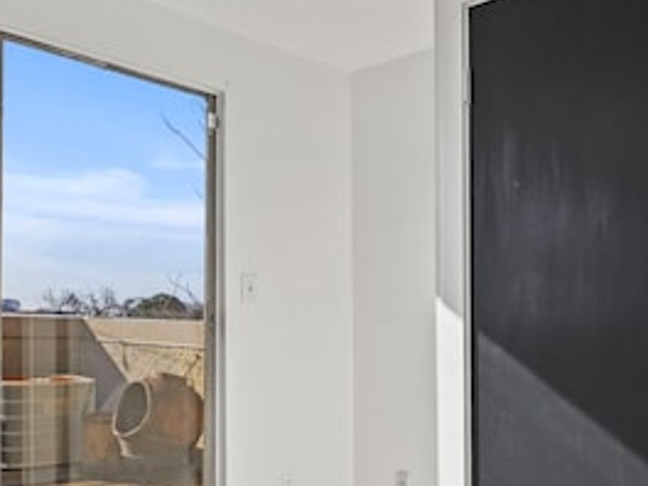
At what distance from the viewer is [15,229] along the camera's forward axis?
3262 millimetres

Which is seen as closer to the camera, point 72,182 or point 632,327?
point 632,327

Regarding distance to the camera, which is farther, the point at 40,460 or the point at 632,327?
the point at 40,460

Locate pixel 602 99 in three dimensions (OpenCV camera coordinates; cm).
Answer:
(71, -36, 200)

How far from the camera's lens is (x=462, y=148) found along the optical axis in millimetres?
2333

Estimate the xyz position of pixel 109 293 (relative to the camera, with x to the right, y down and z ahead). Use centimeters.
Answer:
(-89, 23, 347)

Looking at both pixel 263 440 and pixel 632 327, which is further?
pixel 263 440

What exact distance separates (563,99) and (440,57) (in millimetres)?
480

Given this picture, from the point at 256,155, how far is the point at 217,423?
4.16ft

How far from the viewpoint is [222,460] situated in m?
3.65

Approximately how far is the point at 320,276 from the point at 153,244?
2.87ft

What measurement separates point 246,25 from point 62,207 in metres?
1.16

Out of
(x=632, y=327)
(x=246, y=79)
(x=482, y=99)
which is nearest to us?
(x=632, y=327)

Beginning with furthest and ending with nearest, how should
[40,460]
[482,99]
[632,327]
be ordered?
[40,460] → [482,99] → [632,327]

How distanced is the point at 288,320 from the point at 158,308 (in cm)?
65

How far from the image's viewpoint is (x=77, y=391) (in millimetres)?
3367

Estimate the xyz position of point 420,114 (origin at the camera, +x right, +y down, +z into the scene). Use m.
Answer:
(0.48, -0.61, 3.94)

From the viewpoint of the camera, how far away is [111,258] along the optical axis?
11.5 feet

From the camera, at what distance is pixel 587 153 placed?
6.61ft

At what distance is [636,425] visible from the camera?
1.83 meters

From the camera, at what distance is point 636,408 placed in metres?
1.83

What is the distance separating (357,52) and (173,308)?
1.53 m

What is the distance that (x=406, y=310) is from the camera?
3.90 meters
